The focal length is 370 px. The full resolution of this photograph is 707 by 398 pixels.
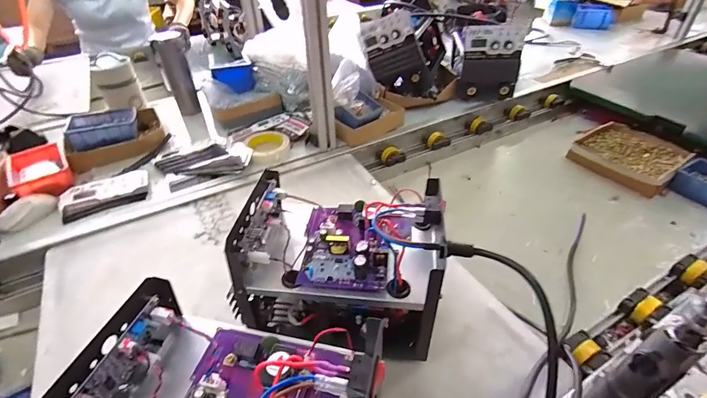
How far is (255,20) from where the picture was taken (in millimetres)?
1058

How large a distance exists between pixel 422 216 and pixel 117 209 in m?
0.598

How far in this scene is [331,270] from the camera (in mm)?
421

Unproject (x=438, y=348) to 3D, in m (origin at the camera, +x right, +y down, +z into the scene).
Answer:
(0.112, 0.198, 0.491)

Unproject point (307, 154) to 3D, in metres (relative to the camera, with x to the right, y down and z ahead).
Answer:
(-0.106, -0.104, 0.863)

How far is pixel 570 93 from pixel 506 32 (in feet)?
1.228

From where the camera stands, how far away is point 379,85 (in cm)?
96.2

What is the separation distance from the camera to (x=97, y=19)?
1.491m

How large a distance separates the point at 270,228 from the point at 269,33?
72.4 cm

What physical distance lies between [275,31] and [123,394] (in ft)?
2.999

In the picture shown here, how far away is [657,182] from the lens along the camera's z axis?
0.818 metres

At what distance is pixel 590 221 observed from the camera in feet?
2.646

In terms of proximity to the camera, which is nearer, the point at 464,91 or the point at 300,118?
the point at 300,118

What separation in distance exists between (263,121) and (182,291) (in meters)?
0.500

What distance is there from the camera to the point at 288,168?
2.659 feet

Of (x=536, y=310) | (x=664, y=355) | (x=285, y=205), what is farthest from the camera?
(x=536, y=310)

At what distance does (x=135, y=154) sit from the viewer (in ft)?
2.775

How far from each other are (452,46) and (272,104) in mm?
599

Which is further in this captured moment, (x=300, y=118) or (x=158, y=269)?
(x=300, y=118)

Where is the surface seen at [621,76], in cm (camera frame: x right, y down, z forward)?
(85.9, -39.2, 118.8)

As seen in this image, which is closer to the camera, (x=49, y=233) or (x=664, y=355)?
(x=664, y=355)

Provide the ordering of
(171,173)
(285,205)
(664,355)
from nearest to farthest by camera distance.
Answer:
(664,355) < (285,205) < (171,173)

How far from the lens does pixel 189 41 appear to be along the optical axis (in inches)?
58.08
